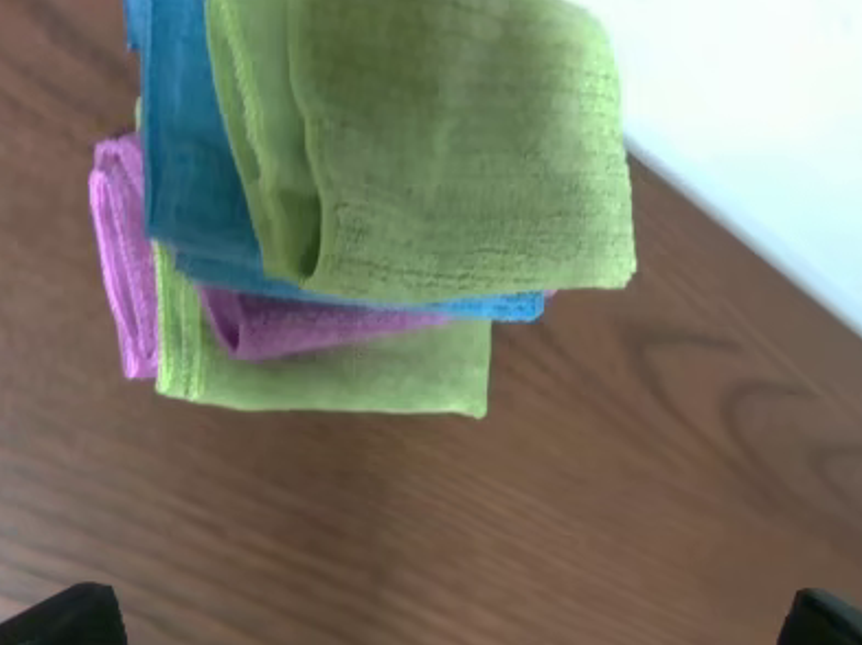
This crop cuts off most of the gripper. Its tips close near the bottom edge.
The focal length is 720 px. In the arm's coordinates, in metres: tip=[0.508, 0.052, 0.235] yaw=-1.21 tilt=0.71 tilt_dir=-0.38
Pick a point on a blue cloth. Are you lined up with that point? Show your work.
Blue cloth: at (198, 211)
Where the gripper would land if it went straight down: (156, 469)
Offset right in the image ≈ -0.005 m, after correcting for the viewing angle (in raw pixels, the point is right of the landing spot)
Offset up in the image ≈ 0.087 m
Image right, in the arm's axes = (cos(yaw), sin(yaw)) = (cos(-1.21), sin(-1.21)) = (0.353, -0.936)
Image up, in the arm's axes = (-sin(yaw), cos(yaw)) = (0.936, 0.353)
Move = offset right · image right + offset up · image up = -0.005 · (0.353, -0.936) + 0.087 · (0.936, 0.353) = (0.080, 0.035) m
New position = tip + move = (0.508, 0.052) + (0.080, 0.035) = (0.588, 0.087) m
Length of the move = √(0.080² + 0.035²) = 0.087 m
Lined up (within 0.02 m)? 0.087 ≥ 0.02, so no
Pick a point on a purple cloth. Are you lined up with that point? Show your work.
Purple cloth: at (266, 325)
Where the gripper would land if it went straight down: (156, 469)
Offset right in the image ≈ 0.024 m
Offset up in the image ≈ 0.056 m
Image right, in the arm's axes = (cos(yaw), sin(yaw)) = (cos(-1.21), sin(-1.21)) = (0.353, -0.936)
Image up, in the arm's axes = (-sin(yaw), cos(yaw)) = (0.936, 0.353)
Move = offset right · image right + offset up · image up = 0.024 · (0.353, -0.936) + 0.056 · (0.936, 0.353) = (0.061, -0.003) m
New position = tip + move = (0.508, 0.052) + (0.061, -0.003) = (0.569, 0.049) m
Length of the move = √(0.061² + (-0.003)²) = 0.061 m
Lined up (within 0.02 m)? 0.061 ≥ 0.02, so no
